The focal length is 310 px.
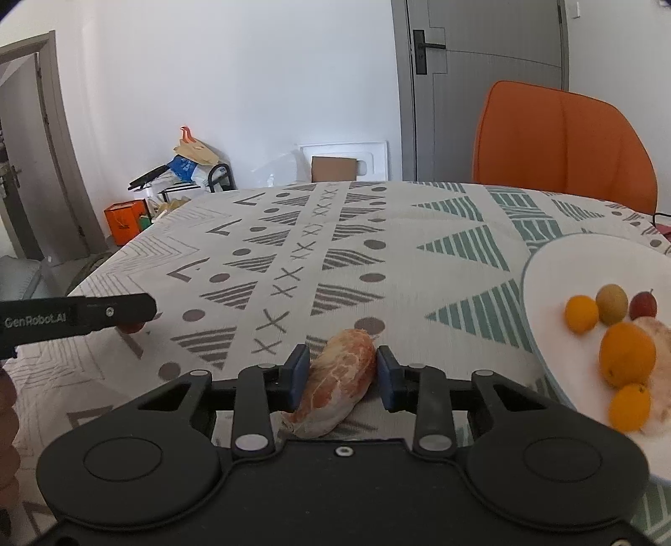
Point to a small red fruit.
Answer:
(643, 305)

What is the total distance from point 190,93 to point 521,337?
1.957m

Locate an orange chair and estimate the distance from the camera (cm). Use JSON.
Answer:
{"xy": [562, 143], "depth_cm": 50.5}

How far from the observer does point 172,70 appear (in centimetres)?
134.2

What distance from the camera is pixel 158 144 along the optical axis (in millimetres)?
1644

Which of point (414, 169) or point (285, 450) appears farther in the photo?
point (414, 169)

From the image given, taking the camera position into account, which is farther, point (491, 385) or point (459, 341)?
point (459, 341)

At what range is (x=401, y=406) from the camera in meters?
0.094

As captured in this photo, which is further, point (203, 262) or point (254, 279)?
point (203, 262)

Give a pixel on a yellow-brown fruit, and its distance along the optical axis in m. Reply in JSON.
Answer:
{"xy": [611, 298], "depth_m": 0.147}

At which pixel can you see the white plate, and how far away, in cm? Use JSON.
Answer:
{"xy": [558, 269], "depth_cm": 17.1}

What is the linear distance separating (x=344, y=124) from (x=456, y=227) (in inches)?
54.01

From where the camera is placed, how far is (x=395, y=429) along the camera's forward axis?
0.134 m

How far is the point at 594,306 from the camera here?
0.473 feet

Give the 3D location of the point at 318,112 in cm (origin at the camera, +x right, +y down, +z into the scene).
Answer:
(-13.2, -83.0, 142.5)

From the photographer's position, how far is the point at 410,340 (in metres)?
0.176

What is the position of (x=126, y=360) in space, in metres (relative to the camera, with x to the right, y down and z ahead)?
(-0.156, 0.059, 0.177)

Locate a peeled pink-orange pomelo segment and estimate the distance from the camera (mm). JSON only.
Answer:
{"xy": [338, 382], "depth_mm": 114}

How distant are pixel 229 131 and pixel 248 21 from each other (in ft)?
2.146

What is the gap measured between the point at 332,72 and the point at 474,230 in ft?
4.603

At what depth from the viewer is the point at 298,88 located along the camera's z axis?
1.360 metres

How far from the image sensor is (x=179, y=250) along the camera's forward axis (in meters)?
0.307
